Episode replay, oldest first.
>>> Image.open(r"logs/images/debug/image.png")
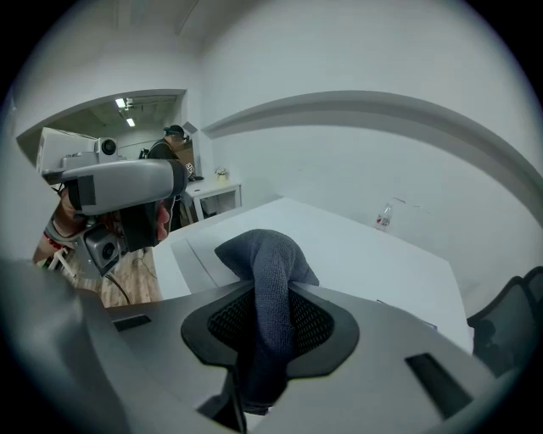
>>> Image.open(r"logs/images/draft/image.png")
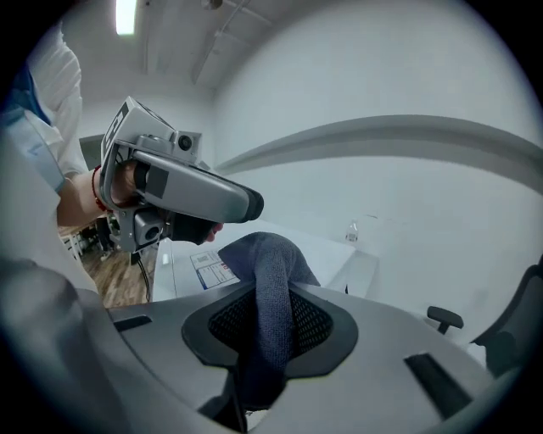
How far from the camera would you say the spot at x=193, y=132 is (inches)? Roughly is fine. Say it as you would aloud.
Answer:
seventy-one inches
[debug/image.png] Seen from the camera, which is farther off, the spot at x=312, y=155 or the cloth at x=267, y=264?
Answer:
the spot at x=312, y=155
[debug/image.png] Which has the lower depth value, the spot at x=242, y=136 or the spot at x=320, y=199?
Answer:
the spot at x=320, y=199
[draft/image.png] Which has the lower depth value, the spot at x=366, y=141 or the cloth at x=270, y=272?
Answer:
the cloth at x=270, y=272
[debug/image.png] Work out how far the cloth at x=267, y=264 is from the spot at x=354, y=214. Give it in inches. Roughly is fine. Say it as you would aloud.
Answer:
thirty-four inches
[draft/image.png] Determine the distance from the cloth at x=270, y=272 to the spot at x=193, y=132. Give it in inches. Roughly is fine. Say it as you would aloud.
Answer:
one hundred six inches
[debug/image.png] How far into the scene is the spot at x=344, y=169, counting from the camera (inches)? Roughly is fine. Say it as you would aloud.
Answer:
twenty-eight inches
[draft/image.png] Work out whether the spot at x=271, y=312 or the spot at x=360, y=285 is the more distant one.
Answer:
the spot at x=360, y=285
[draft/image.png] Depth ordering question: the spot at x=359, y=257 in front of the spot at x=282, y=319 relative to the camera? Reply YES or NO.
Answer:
NO
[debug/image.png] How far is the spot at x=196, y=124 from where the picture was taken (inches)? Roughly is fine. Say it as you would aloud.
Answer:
fifty-seven inches
